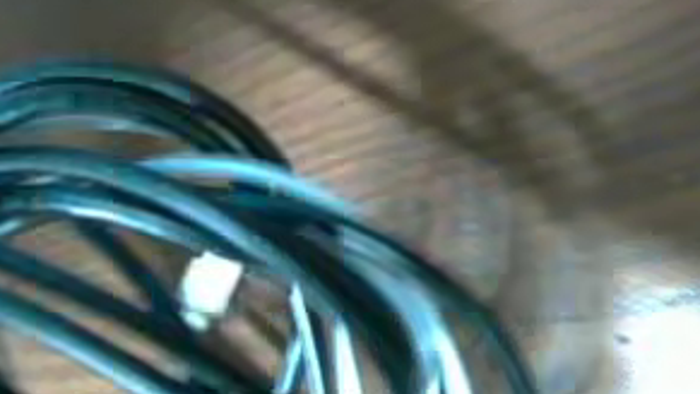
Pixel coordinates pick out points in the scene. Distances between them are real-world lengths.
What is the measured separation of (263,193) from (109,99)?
0.131 ft

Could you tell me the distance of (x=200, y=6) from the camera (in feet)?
0.641

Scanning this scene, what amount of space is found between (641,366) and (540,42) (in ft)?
0.210

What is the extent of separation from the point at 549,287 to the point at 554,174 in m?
0.022

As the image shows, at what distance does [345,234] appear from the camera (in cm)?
13.1

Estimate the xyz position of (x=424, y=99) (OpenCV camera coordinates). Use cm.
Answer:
(1.5, -2.0, 16.5)

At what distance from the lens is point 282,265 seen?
0.416 feet

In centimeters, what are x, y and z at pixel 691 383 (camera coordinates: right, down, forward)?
(6.2, 3.4, 14.0)

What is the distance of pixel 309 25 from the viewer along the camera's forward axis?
18.0 cm

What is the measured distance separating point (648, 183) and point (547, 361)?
0.039 m

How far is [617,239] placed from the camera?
146 mm

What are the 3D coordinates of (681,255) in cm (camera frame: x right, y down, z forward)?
(5.9, 1.1, 14.0)

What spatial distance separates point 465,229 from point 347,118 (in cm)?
3.7

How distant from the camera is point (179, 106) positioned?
14.9 cm

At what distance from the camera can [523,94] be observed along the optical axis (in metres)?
0.155

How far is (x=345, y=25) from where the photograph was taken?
0.573 ft

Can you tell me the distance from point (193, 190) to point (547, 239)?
2.74 inches

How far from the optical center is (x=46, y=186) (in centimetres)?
13.2
